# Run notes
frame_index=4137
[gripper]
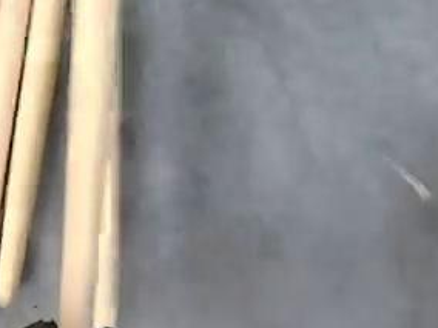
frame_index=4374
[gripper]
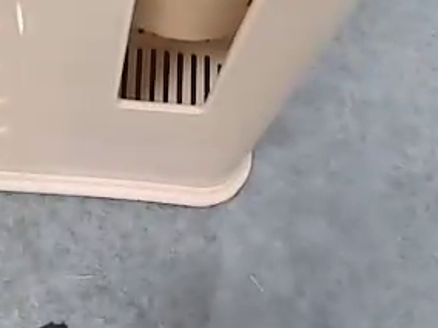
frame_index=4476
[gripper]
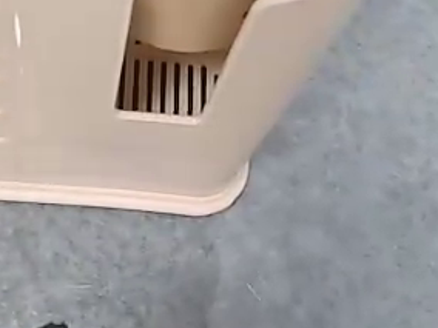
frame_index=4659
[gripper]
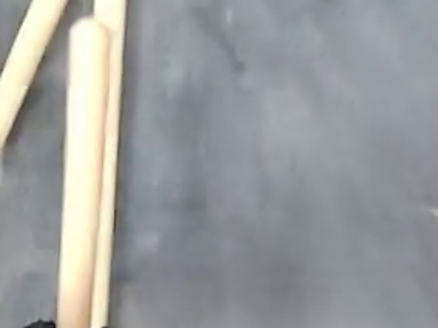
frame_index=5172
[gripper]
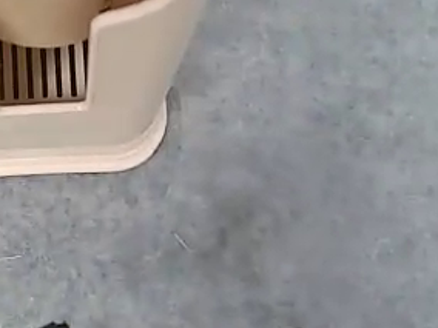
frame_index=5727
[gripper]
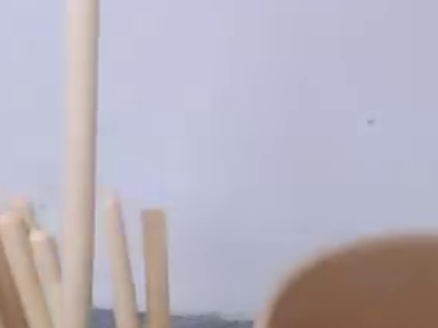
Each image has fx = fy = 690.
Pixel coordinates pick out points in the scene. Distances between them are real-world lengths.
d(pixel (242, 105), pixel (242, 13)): 4.8cm
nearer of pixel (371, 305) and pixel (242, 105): pixel (371, 305)
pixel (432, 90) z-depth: 37.5cm
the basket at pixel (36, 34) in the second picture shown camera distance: 14.6cm
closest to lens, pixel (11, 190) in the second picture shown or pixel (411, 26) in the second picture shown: pixel (11, 190) in the second picture shown
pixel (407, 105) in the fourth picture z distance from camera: 14.4cm
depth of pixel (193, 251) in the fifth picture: 22.8cm
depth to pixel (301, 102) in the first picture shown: 13.3cm
